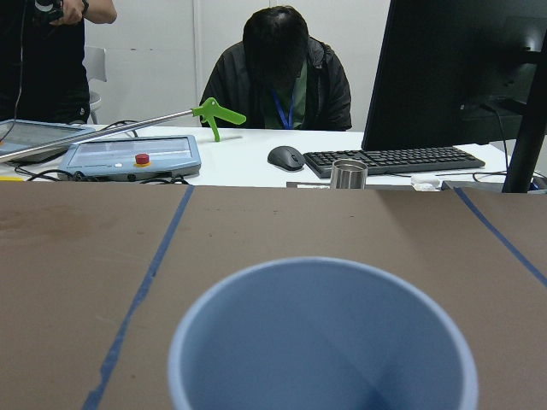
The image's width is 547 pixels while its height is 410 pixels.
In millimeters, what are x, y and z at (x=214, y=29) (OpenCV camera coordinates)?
(-345, -996, 2258)

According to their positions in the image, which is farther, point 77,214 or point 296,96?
point 296,96

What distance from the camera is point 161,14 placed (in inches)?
87.55

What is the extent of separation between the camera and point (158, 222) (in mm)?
485

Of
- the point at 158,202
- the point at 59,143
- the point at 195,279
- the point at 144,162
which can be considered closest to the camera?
the point at 195,279

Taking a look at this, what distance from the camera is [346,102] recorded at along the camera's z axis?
147.2 centimetres

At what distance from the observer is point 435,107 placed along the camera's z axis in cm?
65.3

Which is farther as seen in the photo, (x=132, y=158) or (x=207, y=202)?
(x=132, y=158)

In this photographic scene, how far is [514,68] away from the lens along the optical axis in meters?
0.672

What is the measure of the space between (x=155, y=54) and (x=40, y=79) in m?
0.969

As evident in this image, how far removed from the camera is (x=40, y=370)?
0.935 feet

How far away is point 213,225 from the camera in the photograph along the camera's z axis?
1.595 feet

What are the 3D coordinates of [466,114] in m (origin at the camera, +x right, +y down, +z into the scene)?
(0.332, -0.154, 0.685)

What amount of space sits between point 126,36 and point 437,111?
2.122m

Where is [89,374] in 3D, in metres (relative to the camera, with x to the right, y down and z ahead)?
(-0.133, 0.123, 0.284)

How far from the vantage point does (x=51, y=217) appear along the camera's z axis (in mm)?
487

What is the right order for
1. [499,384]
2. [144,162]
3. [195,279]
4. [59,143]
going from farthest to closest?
[59,143] > [144,162] > [195,279] > [499,384]

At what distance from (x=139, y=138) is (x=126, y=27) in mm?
1574

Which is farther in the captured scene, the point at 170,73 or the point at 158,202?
the point at 170,73

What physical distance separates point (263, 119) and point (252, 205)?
3.043ft

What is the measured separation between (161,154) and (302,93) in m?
0.668

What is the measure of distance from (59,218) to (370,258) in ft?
1.236

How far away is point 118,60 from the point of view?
2325 millimetres
